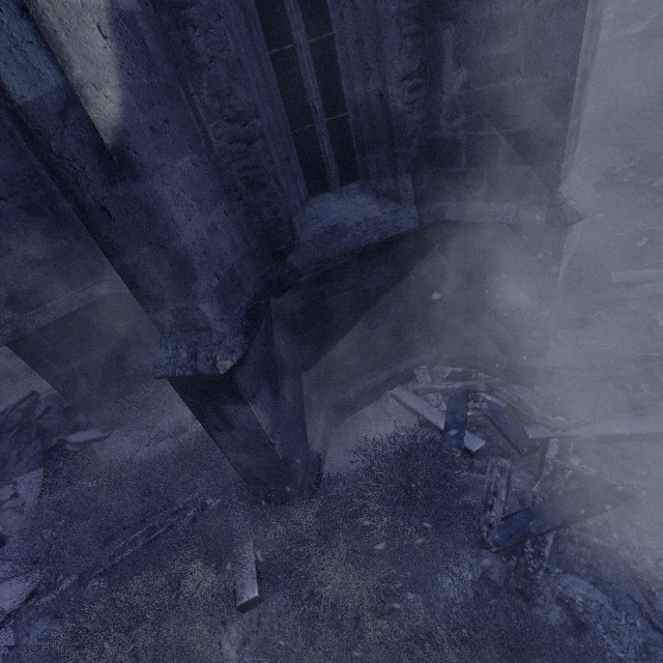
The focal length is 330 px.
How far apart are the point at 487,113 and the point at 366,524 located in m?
4.12

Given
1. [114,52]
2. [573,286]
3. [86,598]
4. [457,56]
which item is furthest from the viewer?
[573,286]

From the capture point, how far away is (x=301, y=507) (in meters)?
3.49

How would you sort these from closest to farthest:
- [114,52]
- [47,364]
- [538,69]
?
[114,52], [538,69], [47,364]

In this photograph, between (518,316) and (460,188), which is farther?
(518,316)

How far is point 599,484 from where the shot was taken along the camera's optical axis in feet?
10.6

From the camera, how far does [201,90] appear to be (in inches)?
98.0

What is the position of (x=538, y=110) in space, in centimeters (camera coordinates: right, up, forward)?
(174, 187, 280)

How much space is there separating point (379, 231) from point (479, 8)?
1915 millimetres

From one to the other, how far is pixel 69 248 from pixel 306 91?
3491mm

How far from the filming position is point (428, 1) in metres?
2.88

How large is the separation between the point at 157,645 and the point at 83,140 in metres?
3.91

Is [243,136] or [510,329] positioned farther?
[510,329]

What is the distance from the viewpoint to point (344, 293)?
3.77 metres

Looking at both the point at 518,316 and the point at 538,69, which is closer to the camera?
the point at 538,69

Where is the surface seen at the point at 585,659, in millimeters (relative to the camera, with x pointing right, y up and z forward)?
(1878, -2420, 2447)

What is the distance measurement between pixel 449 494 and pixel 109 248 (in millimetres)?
3608

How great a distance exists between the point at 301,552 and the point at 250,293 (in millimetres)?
2568

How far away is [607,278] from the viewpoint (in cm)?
516

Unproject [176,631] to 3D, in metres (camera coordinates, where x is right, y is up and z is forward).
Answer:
(-1.39, -2.70, 2.98)

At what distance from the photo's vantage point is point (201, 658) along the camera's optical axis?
2891 millimetres

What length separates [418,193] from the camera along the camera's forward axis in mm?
3758

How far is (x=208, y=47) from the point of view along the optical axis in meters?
2.40
